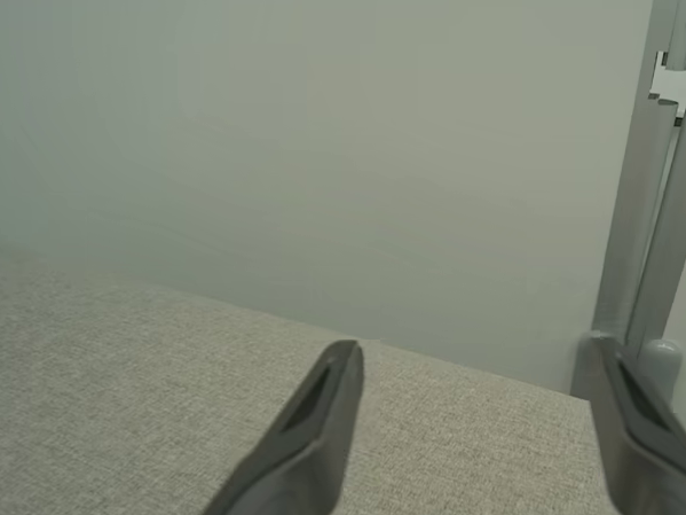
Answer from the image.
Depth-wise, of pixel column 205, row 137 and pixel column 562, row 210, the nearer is pixel column 562, row 210.
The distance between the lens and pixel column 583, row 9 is 0.406 m.
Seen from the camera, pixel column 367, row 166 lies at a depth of 0.544 m.
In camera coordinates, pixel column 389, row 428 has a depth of 0.237 m.
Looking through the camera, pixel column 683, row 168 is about 0.415 m away.
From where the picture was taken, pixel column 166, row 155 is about 0.656 m away.
